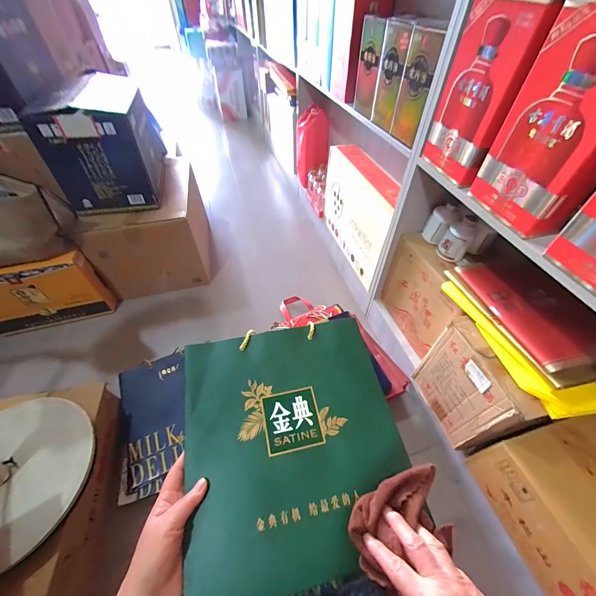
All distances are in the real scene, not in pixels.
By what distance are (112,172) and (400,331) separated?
104.6 cm

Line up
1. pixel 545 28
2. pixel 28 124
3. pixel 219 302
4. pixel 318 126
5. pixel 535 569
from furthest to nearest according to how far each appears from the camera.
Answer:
pixel 318 126 → pixel 219 302 → pixel 28 124 → pixel 535 569 → pixel 545 28

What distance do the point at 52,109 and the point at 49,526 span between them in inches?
36.92

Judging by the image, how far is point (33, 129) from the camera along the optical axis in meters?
0.706

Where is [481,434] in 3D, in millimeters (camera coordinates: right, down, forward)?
(391, 292, 596)

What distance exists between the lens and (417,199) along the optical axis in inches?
28.54

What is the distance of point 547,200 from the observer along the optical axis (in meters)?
0.404

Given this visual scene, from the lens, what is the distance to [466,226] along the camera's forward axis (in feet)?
2.241

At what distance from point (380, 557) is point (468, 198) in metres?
0.577

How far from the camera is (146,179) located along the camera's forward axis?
3.002 ft

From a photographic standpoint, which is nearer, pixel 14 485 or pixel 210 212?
pixel 14 485

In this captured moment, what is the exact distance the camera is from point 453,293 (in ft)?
2.115

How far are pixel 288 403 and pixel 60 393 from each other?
68.7 cm

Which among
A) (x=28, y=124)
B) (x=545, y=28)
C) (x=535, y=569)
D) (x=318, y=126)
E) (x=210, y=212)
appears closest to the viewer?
(x=545, y=28)

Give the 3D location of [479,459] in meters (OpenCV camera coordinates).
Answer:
(0.408, 0.363, 0.628)

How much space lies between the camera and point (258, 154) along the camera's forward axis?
2.051 metres

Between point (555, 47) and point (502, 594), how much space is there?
1057mm

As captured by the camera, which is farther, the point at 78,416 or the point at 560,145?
the point at 78,416

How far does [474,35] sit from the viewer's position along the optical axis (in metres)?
0.458

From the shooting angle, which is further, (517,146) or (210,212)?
(210,212)

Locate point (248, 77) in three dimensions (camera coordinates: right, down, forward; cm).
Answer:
(-40.3, -180.4, 229.0)

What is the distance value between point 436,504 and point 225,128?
8.973ft

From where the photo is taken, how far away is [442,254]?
747 mm
